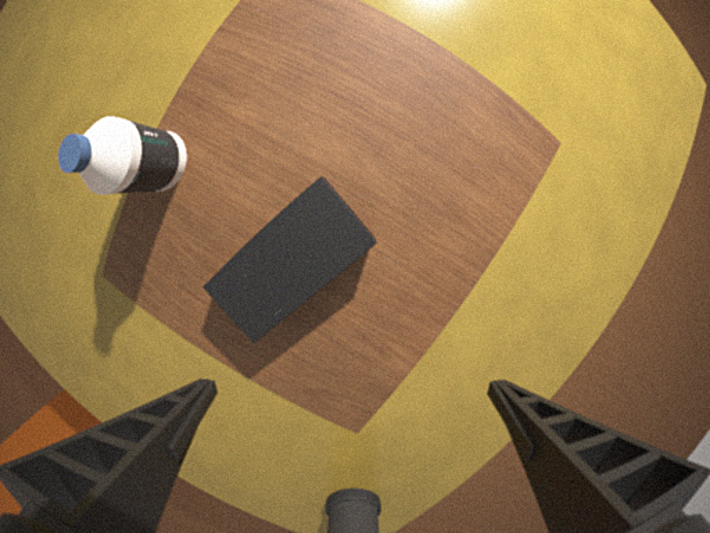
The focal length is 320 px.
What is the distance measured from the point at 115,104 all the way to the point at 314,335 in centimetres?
37.6

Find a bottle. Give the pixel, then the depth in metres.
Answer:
(124, 157), 0.199 metres

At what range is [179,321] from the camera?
1.118 ft

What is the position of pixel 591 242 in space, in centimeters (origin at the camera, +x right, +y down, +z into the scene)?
(29.8, -3.1, 32.4)

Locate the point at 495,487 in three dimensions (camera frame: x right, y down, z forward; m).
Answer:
(0.817, 1.283, 1.411)

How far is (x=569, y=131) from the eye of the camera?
293 mm

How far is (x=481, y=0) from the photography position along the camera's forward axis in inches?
10.11

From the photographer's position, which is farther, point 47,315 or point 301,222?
point 47,315

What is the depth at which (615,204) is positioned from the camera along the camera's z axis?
1.025 ft

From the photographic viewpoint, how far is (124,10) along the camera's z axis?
24.4 cm

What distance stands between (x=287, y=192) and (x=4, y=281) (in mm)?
586

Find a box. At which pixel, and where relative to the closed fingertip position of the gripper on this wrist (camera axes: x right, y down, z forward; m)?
(290, 260), offset (-0.057, -0.040, 0.199)

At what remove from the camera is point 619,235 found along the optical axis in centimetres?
32.2

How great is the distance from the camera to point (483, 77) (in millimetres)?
281

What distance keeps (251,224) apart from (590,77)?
45.1 centimetres

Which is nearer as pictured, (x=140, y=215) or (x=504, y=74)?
(x=504, y=74)

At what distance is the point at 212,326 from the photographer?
34.2 centimetres

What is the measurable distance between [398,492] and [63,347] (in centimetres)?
59.5
